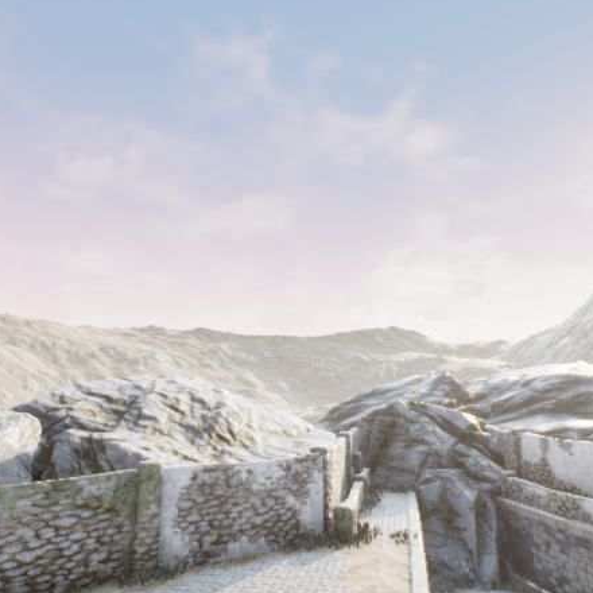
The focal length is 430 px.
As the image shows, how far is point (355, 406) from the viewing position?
3388cm

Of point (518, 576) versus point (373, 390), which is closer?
point (518, 576)

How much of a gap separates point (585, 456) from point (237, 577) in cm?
1419

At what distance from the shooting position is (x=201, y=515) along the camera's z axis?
45.4ft

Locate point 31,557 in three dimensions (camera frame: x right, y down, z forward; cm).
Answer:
(-713, 725, 1219)

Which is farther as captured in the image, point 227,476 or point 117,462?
point 117,462

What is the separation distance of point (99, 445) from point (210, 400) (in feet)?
30.9

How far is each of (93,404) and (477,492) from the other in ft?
63.4

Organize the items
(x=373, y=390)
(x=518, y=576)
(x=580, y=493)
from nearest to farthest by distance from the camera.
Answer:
1. (x=580, y=493)
2. (x=518, y=576)
3. (x=373, y=390)

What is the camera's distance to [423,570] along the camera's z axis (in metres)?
11.6

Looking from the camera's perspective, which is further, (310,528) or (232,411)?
(232,411)

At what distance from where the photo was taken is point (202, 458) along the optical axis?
1927cm

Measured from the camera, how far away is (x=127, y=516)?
1315 centimetres

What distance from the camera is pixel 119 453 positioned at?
1585cm

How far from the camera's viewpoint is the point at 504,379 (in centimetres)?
3350

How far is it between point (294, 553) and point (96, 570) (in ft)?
19.2

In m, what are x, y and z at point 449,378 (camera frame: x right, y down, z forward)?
(11.81, 6.56, 31.59)

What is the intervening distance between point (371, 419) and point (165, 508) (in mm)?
16056

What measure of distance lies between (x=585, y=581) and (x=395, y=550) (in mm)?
7704

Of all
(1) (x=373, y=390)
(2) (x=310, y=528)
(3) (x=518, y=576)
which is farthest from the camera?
(1) (x=373, y=390)

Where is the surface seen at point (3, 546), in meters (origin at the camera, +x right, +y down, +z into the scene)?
(-7.74, 6.82, 12.05)

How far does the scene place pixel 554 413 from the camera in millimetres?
27437

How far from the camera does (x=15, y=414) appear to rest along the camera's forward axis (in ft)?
57.7
